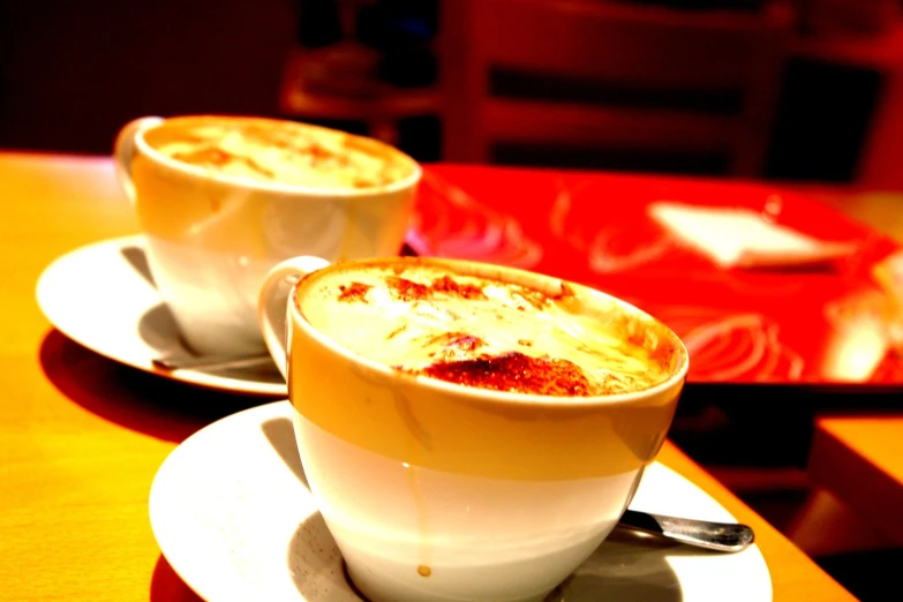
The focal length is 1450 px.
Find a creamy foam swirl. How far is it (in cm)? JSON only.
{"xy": [487, 331], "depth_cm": 39.2}
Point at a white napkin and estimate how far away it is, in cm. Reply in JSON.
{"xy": [745, 236], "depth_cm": 73.8}
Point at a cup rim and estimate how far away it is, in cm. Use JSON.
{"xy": [489, 392], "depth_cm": 34.9}
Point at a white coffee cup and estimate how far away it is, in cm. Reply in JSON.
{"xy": [246, 226], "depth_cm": 47.0}
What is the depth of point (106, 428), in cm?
45.3
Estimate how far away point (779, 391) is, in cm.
53.0
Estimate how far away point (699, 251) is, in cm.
71.3
